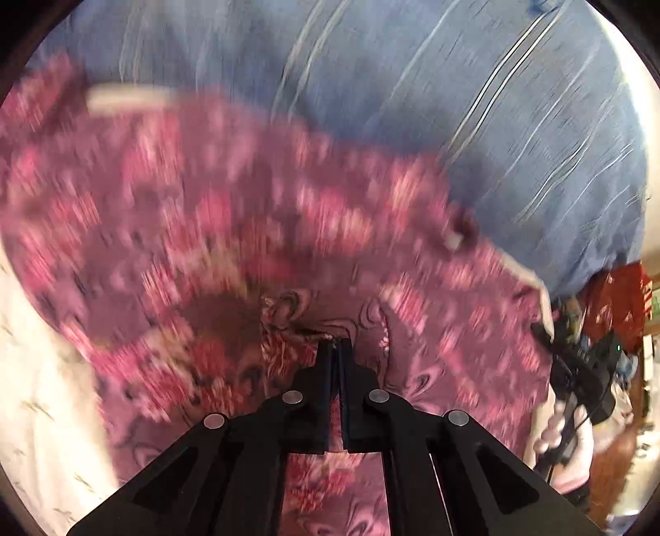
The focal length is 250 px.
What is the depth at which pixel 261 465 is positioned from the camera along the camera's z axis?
0.05 metres

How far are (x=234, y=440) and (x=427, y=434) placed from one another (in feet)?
0.17

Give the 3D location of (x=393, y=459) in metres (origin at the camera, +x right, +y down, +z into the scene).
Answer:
(0.015, 0.043, 0.049)

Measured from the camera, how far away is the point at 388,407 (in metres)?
0.07

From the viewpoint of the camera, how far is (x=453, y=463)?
0.156ft

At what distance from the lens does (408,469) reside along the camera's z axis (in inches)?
1.78

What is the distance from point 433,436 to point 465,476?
17 millimetres

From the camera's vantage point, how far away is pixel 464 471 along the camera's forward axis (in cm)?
4.1

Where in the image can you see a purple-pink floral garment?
(231, 231)

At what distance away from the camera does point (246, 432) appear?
5.8 centimetres

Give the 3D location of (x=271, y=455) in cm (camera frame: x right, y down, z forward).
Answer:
(-1.5, 4.4, 5.1)

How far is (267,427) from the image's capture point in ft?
0.20

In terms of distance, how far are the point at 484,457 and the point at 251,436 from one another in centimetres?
6.4

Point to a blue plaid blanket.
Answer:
(454, 103)

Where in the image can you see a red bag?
[611,305]

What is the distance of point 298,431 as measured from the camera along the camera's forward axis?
63 millimetres

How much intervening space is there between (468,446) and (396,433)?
0.02 meters
